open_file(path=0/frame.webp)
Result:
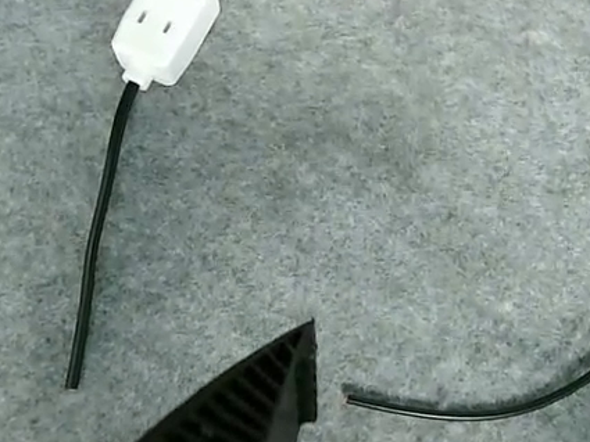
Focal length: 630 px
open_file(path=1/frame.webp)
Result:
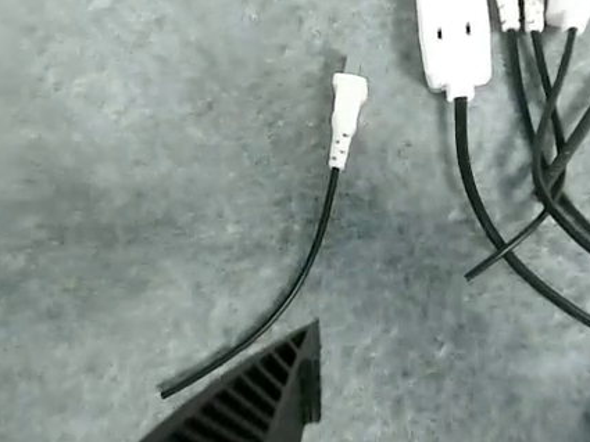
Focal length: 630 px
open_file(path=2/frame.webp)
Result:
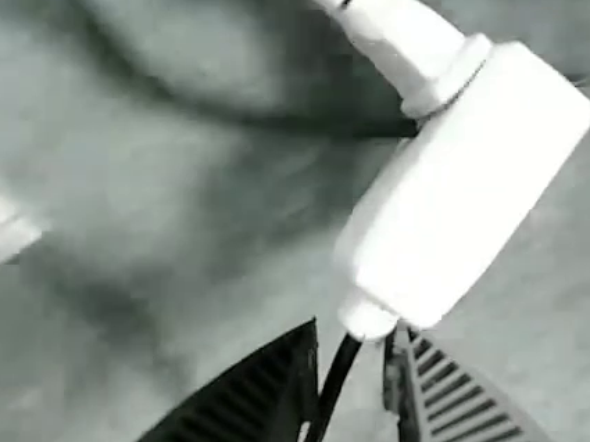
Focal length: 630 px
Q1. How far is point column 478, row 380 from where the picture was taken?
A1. ~0.103m.

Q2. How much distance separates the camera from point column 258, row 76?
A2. ~0.137m.

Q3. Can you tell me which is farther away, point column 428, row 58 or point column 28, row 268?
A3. Point column 28, row 268.

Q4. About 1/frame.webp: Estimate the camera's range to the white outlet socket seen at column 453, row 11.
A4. ~0.262m.

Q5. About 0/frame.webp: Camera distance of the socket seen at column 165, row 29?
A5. ~0.276m.

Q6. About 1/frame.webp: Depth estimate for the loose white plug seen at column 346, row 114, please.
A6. ~0.266m.

